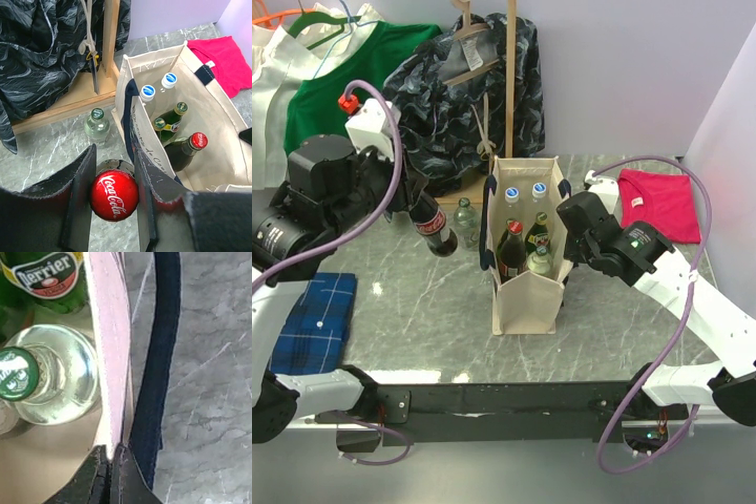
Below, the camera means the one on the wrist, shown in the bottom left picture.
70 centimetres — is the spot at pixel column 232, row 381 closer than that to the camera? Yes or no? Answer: Yes
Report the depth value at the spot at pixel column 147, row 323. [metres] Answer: 0.378 metres
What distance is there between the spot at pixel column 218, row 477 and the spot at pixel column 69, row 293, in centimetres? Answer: 20.0 centimetres
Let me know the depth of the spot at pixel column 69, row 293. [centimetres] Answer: 29.0 centimetres
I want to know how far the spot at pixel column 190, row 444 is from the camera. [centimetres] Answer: 37.6 centimetres
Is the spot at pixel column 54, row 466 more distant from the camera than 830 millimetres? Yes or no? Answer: No
